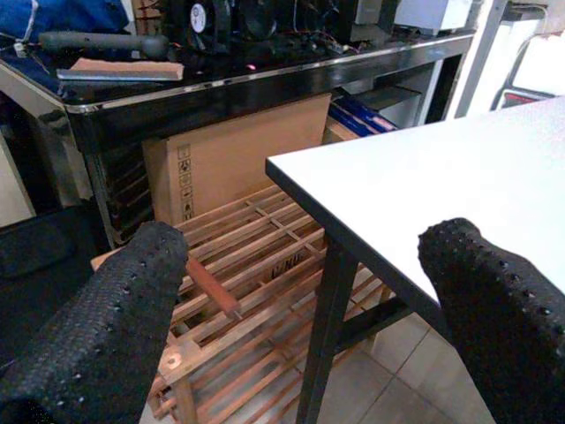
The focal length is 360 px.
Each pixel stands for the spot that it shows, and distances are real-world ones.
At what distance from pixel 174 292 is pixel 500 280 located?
7.4 cm

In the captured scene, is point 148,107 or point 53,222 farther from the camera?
point 53,222

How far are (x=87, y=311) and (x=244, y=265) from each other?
537mm

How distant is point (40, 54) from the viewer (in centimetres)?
61.9

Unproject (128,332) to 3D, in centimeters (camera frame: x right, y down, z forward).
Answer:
(-2.8, 2.3, 6.5)

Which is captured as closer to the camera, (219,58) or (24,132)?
(219,58)

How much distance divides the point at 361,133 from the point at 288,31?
1.049ft

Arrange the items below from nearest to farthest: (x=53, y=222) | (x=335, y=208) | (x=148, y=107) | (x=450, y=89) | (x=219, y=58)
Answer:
(x=335, y=208) < (x=148, y=107) < (x=219, y=58) < (x=53, y=222) < (x=450, y=89)

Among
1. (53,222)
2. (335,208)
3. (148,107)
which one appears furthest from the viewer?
(53,222)

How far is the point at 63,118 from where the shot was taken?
0.469 meters

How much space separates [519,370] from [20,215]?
1346 mm

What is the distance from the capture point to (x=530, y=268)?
2.83 inches

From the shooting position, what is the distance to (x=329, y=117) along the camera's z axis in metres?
0.990

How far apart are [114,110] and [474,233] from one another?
1.610 ft

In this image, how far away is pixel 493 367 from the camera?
7.3cm

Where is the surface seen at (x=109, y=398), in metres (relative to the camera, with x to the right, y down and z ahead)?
(-0.030, 0.033, 0.061)

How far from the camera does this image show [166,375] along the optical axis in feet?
1.342

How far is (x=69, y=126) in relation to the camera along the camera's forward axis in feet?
1.517

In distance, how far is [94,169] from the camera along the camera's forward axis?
0.505 meters

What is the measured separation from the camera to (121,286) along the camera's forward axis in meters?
0.067

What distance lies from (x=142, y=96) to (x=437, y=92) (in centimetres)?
123.9

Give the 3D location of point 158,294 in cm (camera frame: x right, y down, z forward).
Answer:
(-2.7, 2.0, 7.9)

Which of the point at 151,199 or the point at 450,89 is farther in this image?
the point at 450,89
